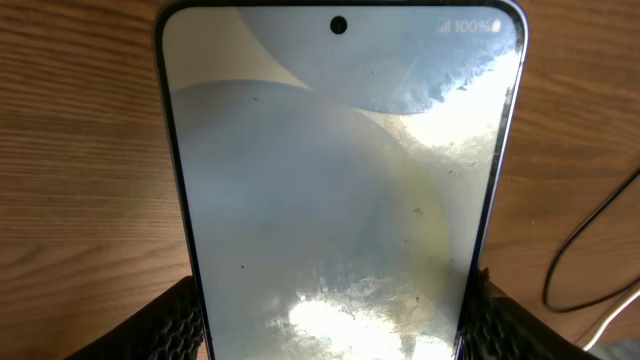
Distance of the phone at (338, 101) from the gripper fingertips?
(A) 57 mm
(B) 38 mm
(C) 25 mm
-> (A)
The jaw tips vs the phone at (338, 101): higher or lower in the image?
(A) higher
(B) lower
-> (B)
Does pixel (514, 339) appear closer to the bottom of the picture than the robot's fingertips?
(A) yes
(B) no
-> (A)
